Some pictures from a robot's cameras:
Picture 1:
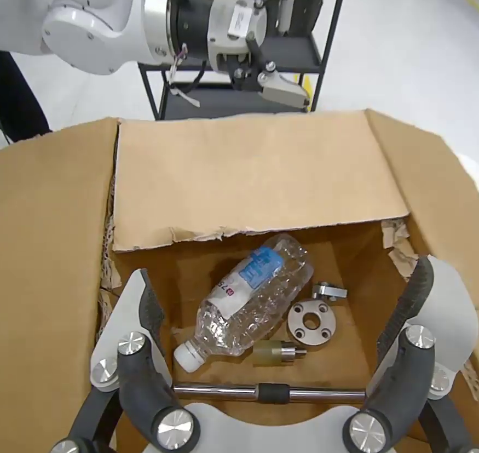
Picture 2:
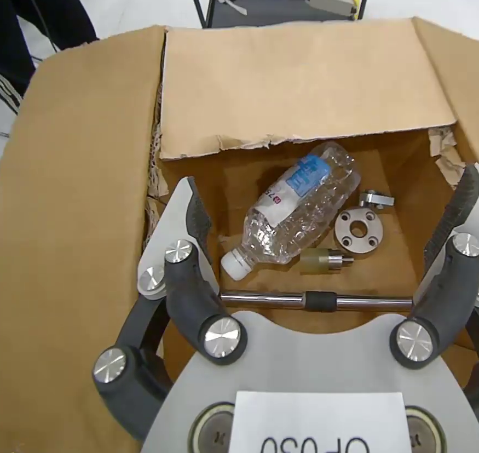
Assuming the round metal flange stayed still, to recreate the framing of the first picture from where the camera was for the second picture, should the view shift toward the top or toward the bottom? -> toward the top
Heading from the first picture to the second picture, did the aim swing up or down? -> down
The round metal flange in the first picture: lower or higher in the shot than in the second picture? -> lower
